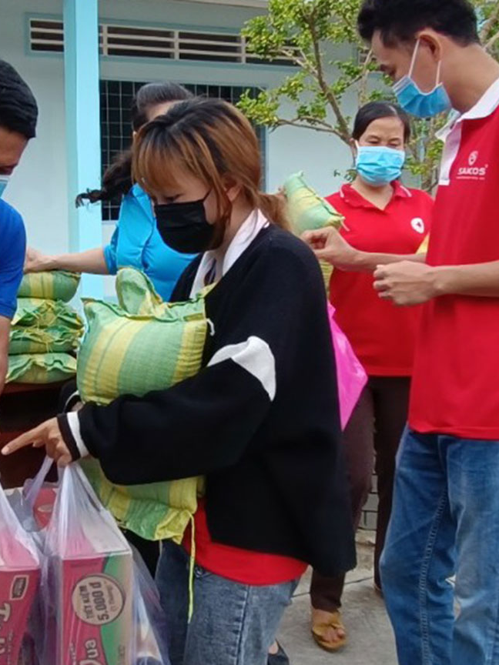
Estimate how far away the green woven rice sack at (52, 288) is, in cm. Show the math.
Endpoints: (21, 282), (78, 288)
Physical size ≈ 19.8 cm
Size in pixels = √((78 − 21)² + (288 − 282)²) = 57 px
Focal length ≈ 940 px
Distance from the camera = focal length × physical size / size in pixels = 940 × 19.8 / 57 = 326.5 cm
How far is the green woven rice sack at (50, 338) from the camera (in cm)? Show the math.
Endpoints: (9, 340), (80, 340)
Physical size ≈ 23.2 cm
Size in pixels = 80 − 9 = 71 px
Distance from the camera = focal length × physical size / size in pixels = 940 × 23.2 / 71 = 307.2 cm
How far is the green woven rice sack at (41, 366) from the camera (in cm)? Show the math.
Endpoints: (7, 370), (76, 366)
Physical size ≈ 22.2 cm
Size in pixels = √((76 − 7)² + (370 − 366)²) = 69 px
Distance from the camera = focal length × physical size / size in pixels = 940 × 22.2 / 69 = 302.4 cm
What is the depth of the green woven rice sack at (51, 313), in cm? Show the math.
Endpoints: (12, 318), (82, 322)
Physical size ≈ 23.4 cm
Size in pixels = √((82 − 12)² + (322 − 318)²) = 70 px
Distance from the camera = focal length × physical size / size in pixels = 940 × 23.4 / 70 = 314.2 cm
